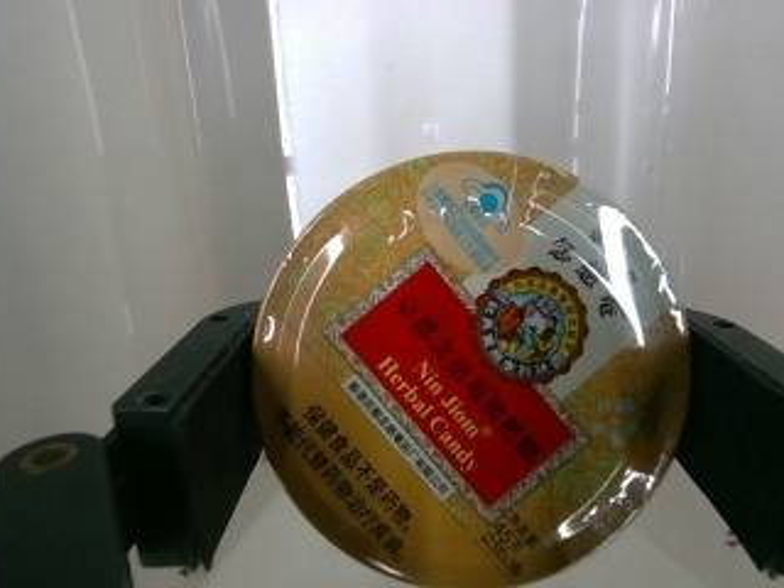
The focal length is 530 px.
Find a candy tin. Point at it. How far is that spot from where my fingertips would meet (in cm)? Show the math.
Where the fingertips would meet: pixel (450, 334), depth ≈ 11.2 cm
Candy tin: pixel (471, 363), depth ≈ 8.2 cm
Ahead = object depth − fingertip depth = 8.2 − 11.2 = -3.0 cm
Right of the fingertips ≈ 0.1 cm
Down from the fingertips ≈ 0.2 cm
Total distance = √(ahead² + right² + down²) = √((-3.0)² + 0.1² + 0.2²) = 3.0 cm
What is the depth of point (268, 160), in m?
0.177
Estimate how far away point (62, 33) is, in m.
0.164
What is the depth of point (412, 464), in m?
0.083
